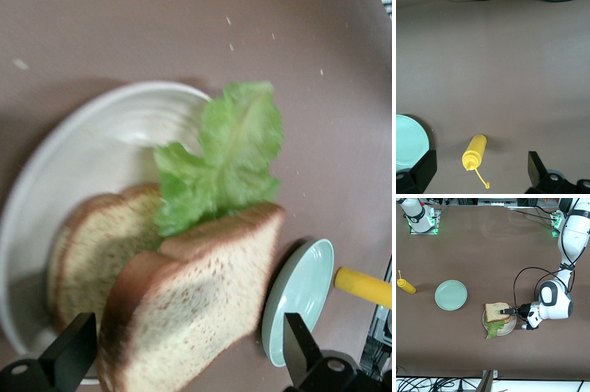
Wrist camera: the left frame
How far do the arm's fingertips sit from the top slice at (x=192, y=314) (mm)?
9 mm
